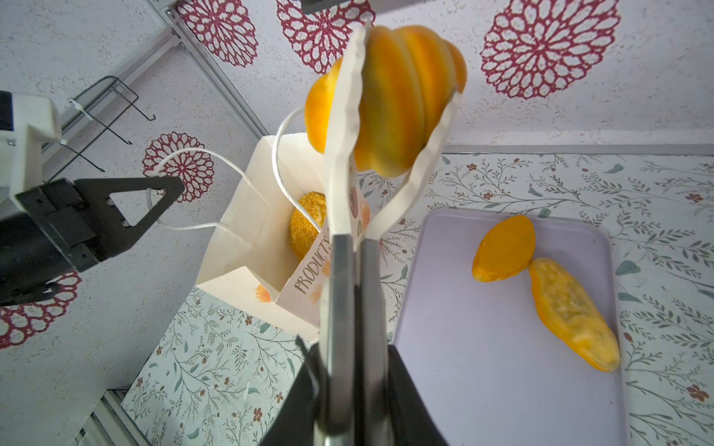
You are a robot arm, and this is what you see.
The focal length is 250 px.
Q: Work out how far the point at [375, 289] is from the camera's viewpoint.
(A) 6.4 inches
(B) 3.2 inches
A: (B) 3.2 inches
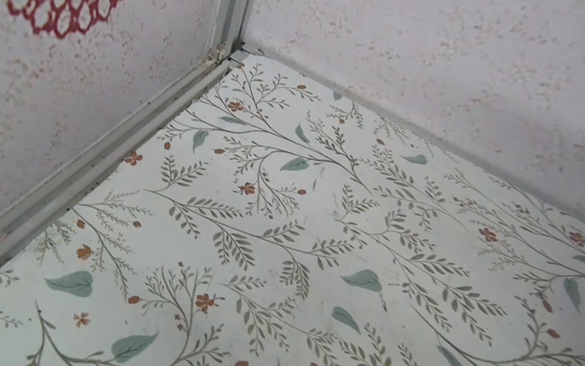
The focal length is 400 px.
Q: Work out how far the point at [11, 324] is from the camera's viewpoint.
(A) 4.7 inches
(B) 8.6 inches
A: (B) 8.6 inches
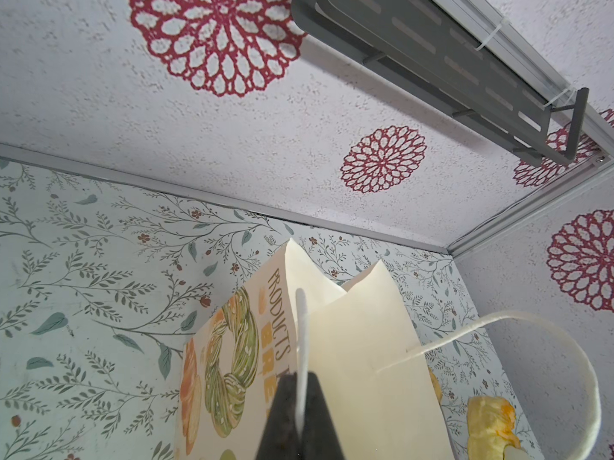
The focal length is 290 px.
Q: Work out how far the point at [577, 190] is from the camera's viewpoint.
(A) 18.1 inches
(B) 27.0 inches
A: (B) 27.0 inches
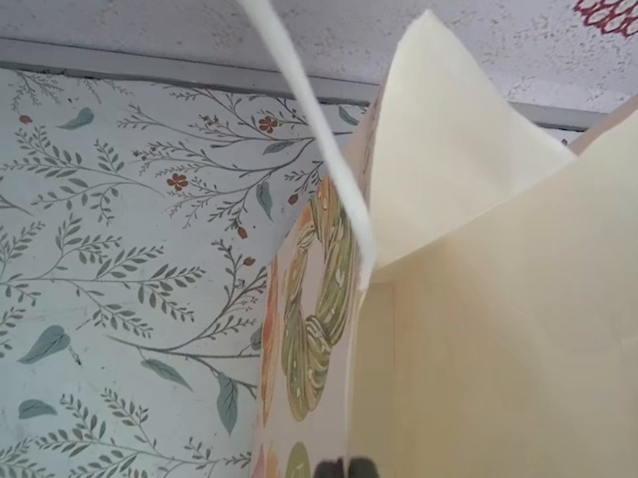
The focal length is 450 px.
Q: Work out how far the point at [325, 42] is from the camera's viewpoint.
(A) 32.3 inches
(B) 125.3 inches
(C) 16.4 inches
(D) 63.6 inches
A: (C) 16.4 inches
